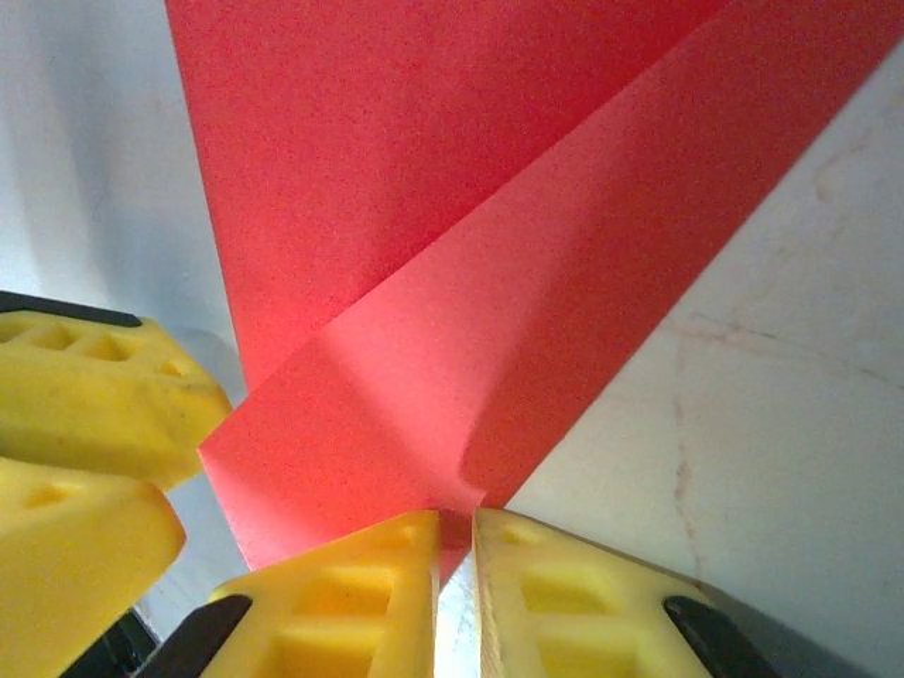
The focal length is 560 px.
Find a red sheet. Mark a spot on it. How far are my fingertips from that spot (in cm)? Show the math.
Where the fingertips would meet: at (457, 537), depth ≈ 9.4 cm
Red sheet: at (431, 396), depth ≈ 8.5 cm
Forward = object depth - fingertip depth = 8.5 - 9.4 = -0.9 cm
Right of the fingertips ≈ -0.4 cm
Down from the fingertips ≈ -2.5 cm
Distance = √(forward² + right² + down²) = √((-0.9)² + (-0.4)² + (-2.5)²) = 2.7 cm
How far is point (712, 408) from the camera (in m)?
0.06
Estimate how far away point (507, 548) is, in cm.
7.6
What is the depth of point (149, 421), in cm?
11.5
